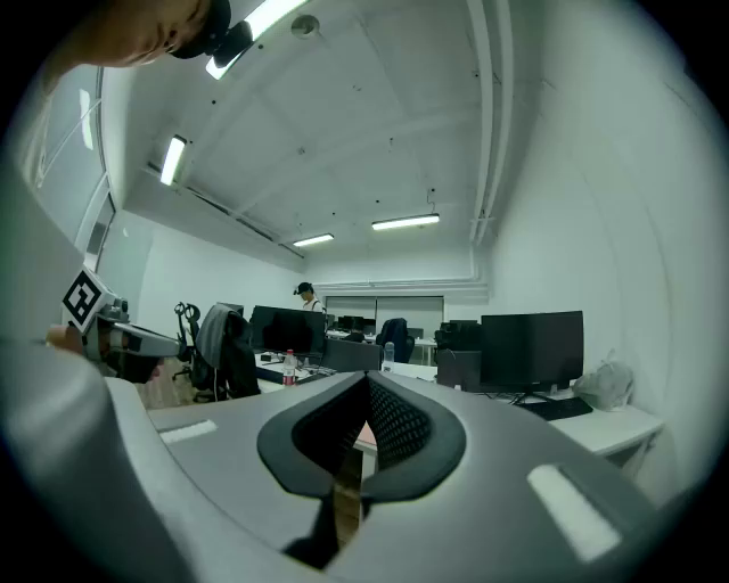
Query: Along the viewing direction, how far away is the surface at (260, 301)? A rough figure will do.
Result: Close to 167 in.
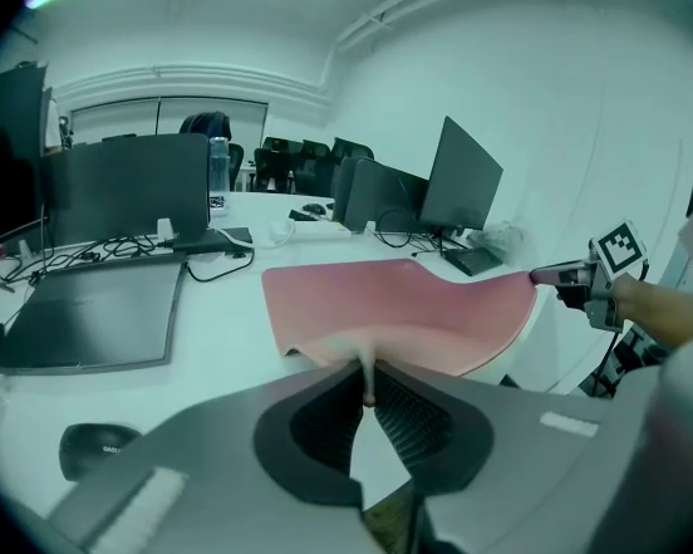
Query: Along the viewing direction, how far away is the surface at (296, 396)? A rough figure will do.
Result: Close to 3 in.
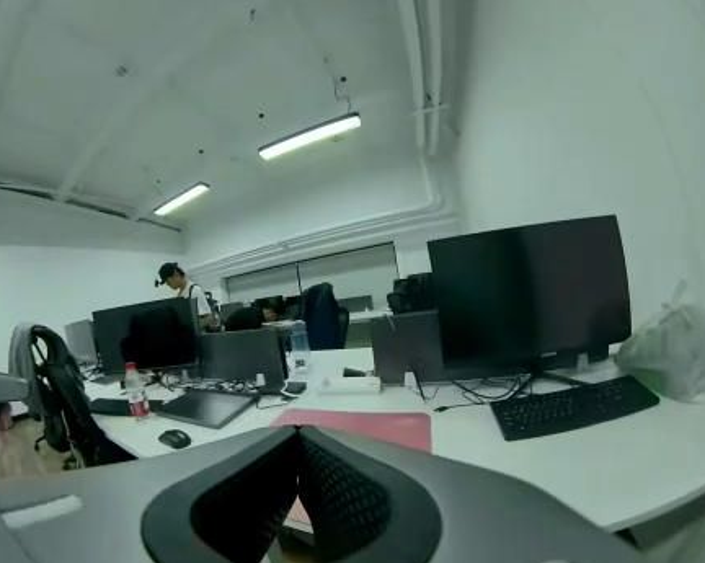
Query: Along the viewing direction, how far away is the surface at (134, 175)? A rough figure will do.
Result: Close to 110 in.
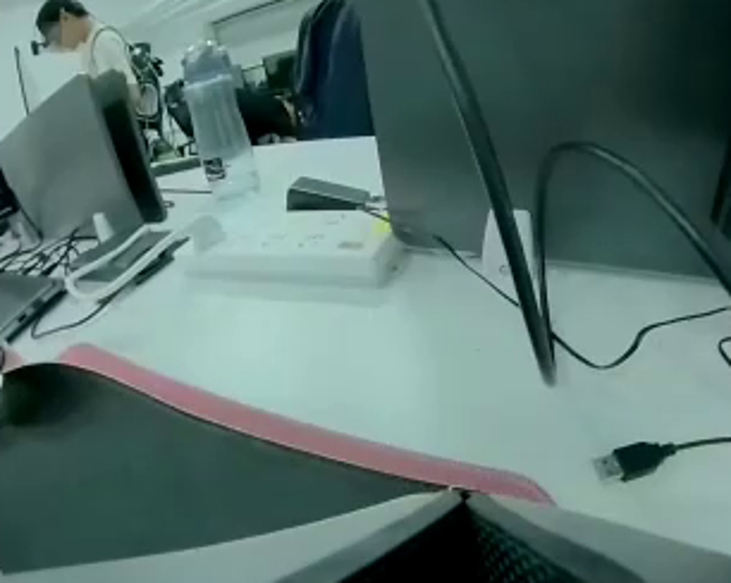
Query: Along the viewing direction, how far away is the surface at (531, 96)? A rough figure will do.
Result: Close to 8 in.
